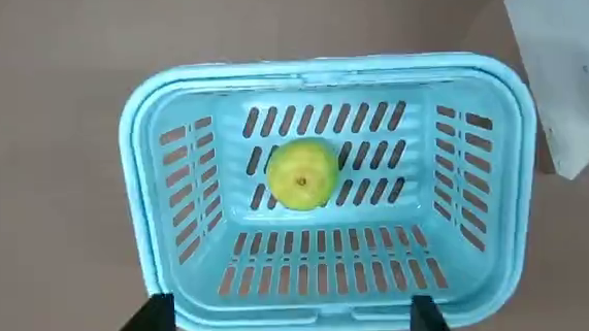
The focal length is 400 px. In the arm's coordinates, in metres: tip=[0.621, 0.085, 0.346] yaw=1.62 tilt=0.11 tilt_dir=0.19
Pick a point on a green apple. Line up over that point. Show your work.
Green apple: pixel (301, 170)
Spot straight below the gripper: (308, 157)
Gap right in the picture ≈ -0.008 m
Gap up in the picture ≈ -0.013 m
Picture right, in the arm's axes = (cos(yaw), sin(yaw)) = (cos(1.62), sin(1.62)) = (-0.049, 0.999)
Picture up, in the arm's axes = (-sin(yaw), cos(yaw)) = (-0.999, -0.049)
Move = gap right × picture right + gap up × picture up = -0.008 × (-0.049, 0.999) + (-0.013) × (-0.999, -0.049) = (0.013, -0.007) m
Target = tip + move = (0.621, 0.085) + (0.013, -0.007) = (0.634, 0.078) m
Distance to move = √(0.013² + (-0.007)²) = 0.015 m
Already lined up (within 0.02 m)? 0.015 < 0.02, so yes
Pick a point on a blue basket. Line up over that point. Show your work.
Blue basket: pixel (430, 130)
Spot straight below the gripper: (308, 157)
Gap right in the picture ≈ 0.144 m
Gap up in the picture ≈ 0.022 m
Picture right, in the arm's axes = (cos(yaw), sin(yaw)) = (cos(1.62), sin(1.62)) = (-0.049, 0.999)
Picture up, in the arm's axes = (-sin(yaw), cos(yaw)) = (-0.999, -0.049)
Move = gap right × picture right + gap up × picture up = 0.144 × (-0.049, 0.999) + 0.022 × (-0.999, -0.049) = (-0.029, 0.143) m
Target = tip + move = (0.621, 0.085) + (-0.029, 0.143) = (0.592, 0.228) m
Distance to move = √((-0.029)² + 0.143²) = 0.146 m
Already lined up (within 0.02 m)? 0.146 ≥ 0.02, so no
